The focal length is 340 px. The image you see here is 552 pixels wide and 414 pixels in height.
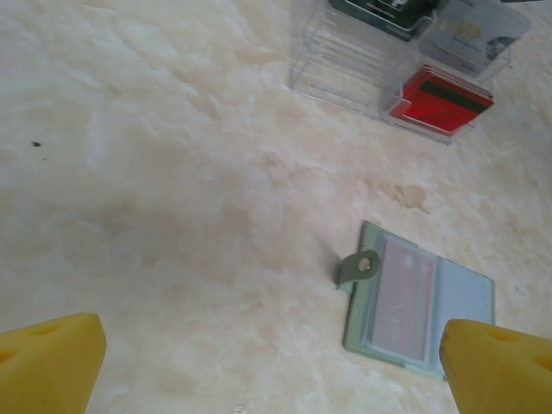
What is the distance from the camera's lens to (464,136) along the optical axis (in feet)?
1.259

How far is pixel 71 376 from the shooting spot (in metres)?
0.080

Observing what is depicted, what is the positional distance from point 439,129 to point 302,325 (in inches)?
9.77

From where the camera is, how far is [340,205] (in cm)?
28.3

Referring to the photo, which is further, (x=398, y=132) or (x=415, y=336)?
(x=398, y=132)

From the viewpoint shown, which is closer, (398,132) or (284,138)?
(284,138)

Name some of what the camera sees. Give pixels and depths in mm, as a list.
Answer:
- soft grey-green bifold card holder (466,297): 304 mm

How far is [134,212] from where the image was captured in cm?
21.4

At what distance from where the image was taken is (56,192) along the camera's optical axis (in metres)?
0.199

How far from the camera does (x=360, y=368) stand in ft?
0.819

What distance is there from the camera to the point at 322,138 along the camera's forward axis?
0.969 feet

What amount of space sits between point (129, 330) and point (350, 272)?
0.491 ft

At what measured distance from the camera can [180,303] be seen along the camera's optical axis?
211 millimetres

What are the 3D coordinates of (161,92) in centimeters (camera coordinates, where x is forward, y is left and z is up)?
(24.4, 7.8, 8.5)

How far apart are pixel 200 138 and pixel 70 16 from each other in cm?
12.0

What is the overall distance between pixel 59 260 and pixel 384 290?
0.227 meters

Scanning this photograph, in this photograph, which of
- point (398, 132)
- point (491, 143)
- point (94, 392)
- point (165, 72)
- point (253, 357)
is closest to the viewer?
point (94, 392)

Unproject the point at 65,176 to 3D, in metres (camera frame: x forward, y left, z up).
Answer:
(0.203, 0.124, 0.020)
